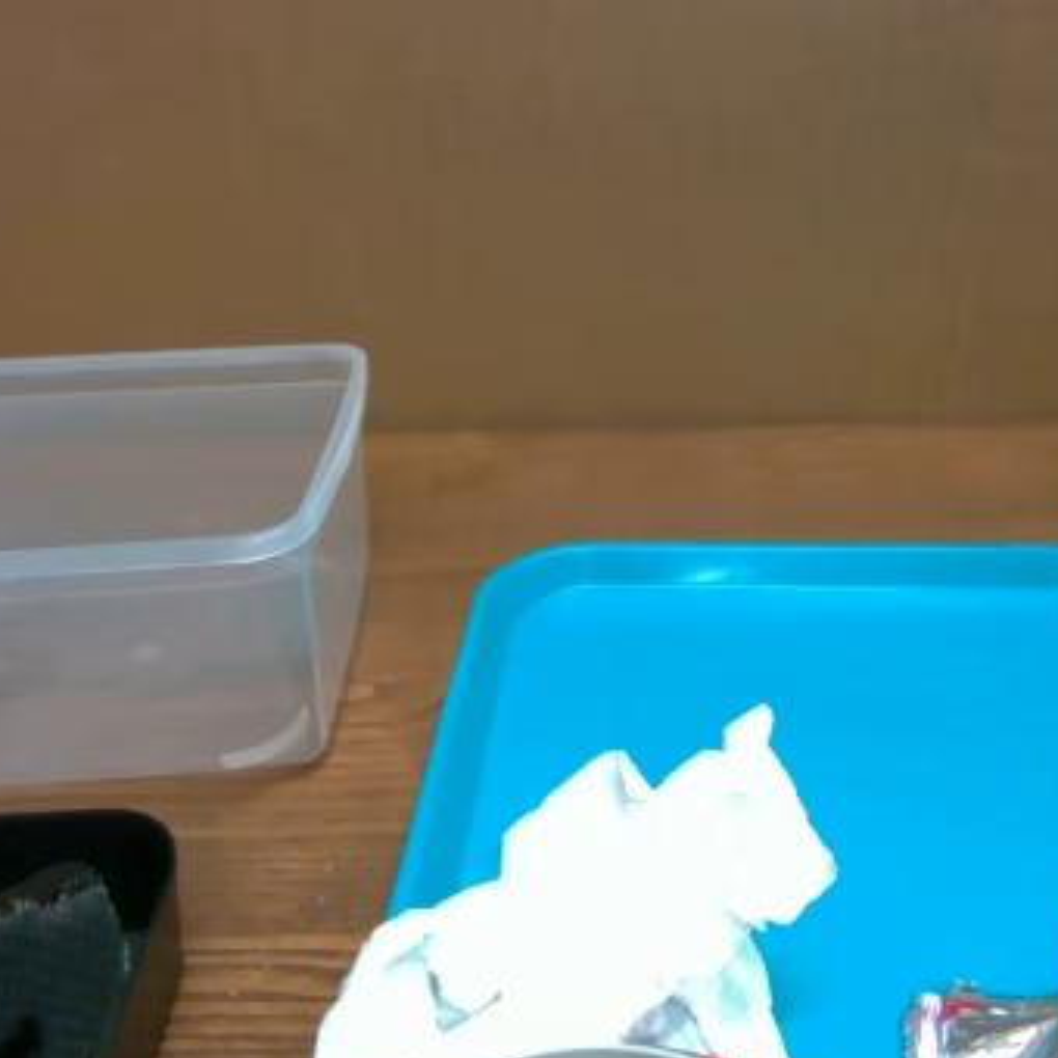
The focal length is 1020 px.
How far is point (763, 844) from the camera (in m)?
0.24
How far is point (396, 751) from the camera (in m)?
0.37
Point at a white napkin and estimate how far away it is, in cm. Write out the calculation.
Location: (592, 950)
Endpoints: (379, 924), (823, 890)
Size in pixels = sqrt((823 - 379)^2 + (924 - 890)^2) = 445 px
Real size: about 11.4 cm
Depth = focal length * real size / size in pixels = 1020 * 11.4 / 445 = 26.1 cm
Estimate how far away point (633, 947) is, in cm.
24.2
